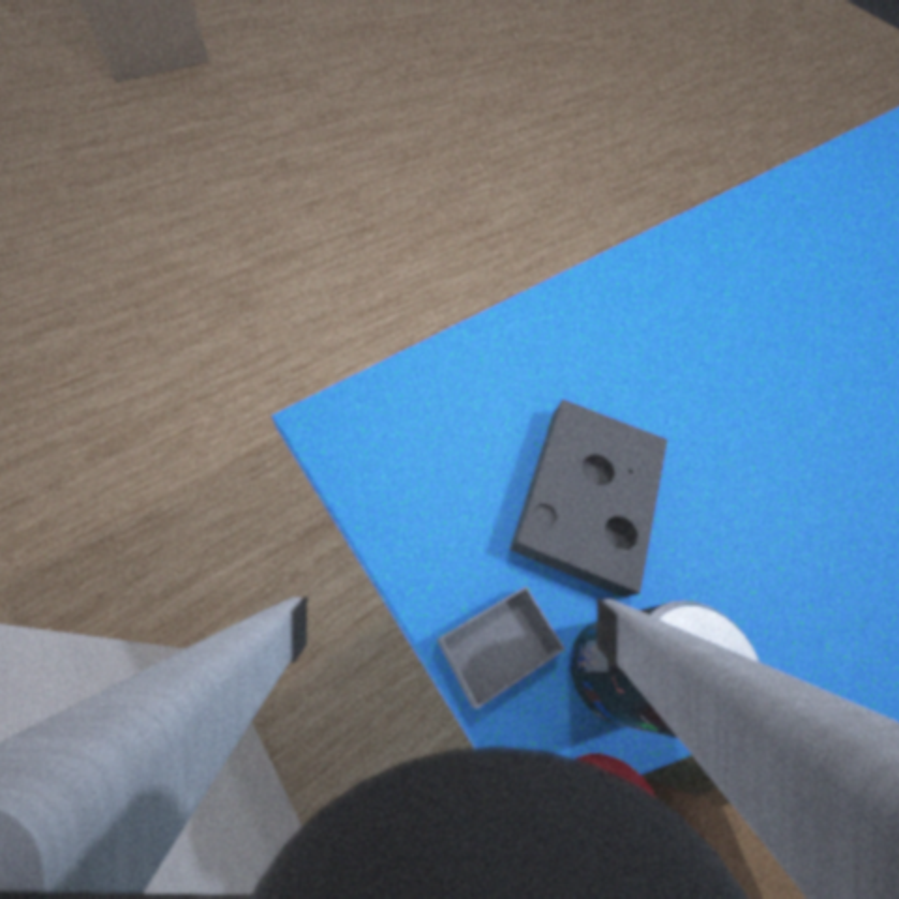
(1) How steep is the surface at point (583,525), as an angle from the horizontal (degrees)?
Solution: 0°.
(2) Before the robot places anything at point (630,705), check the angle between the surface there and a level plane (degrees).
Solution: 90°.
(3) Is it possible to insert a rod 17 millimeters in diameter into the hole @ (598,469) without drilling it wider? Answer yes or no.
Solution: Yes.
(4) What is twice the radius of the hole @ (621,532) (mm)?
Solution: 28 millimeters.
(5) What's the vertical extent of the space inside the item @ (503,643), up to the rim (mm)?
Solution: 18 millimeters.
